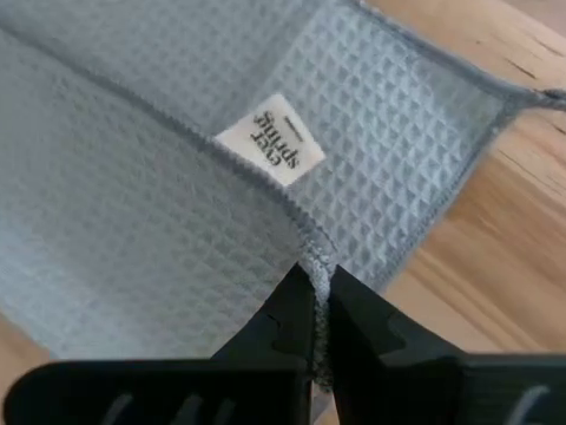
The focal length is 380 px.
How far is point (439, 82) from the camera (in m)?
0.162
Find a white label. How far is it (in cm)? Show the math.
Pixel: (276, 142)
Edge pixels: (247, 115), (296, 180)
Span in the image = √((296 − 247)² + (180 − 115)²) = 81 px
Actual span ≈ 3.6 cm
Depth = focal length × actual span ÷ span in the image = 380 × 3.6 ÷ 81 = 16.9 cm
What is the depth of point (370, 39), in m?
0.167
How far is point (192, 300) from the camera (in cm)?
16.5
